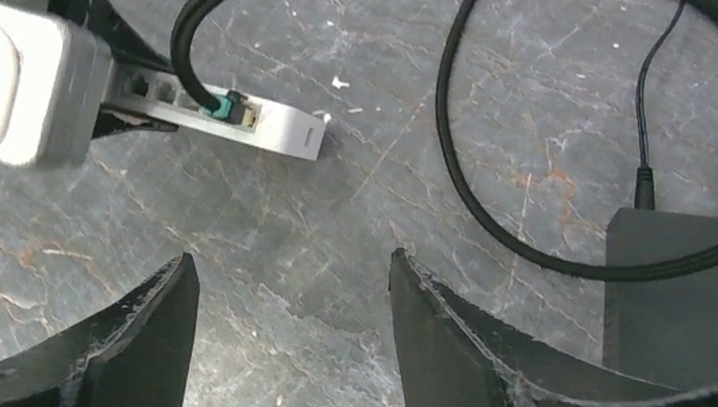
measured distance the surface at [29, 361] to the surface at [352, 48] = 311 mm.
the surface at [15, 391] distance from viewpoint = 64 mm.
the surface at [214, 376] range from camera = 293 mm.
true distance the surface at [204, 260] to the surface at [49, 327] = 97 mm.
